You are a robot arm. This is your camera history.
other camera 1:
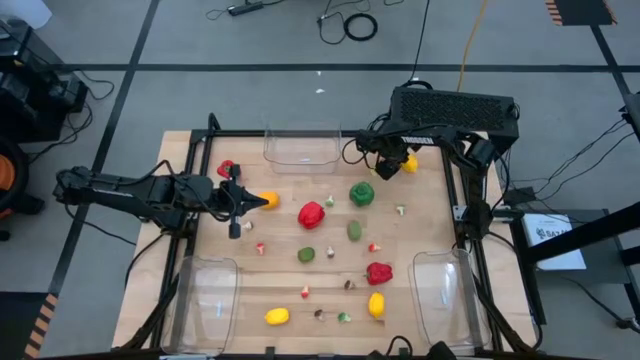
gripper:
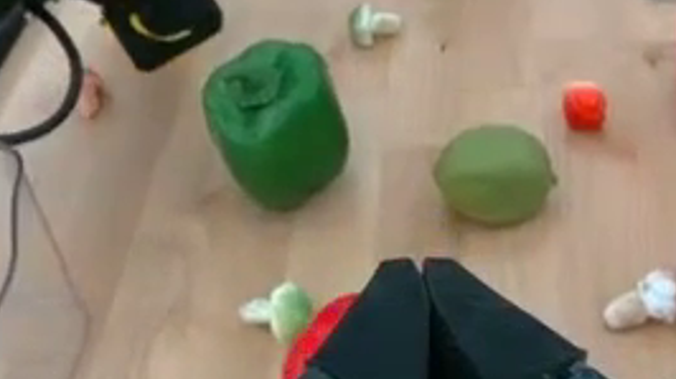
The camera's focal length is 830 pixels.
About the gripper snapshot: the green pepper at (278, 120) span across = 6.8 cm
